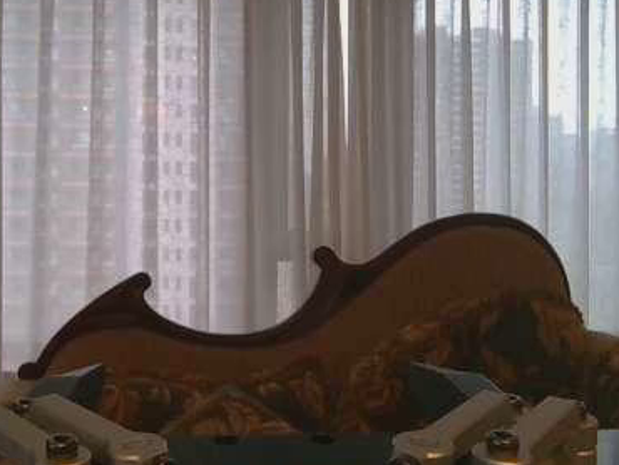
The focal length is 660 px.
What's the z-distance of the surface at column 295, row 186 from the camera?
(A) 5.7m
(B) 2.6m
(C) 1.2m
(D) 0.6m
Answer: B
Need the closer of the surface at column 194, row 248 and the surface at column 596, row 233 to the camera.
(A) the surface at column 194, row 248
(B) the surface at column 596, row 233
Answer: A
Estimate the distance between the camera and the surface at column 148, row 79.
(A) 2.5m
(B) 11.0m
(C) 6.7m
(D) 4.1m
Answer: A
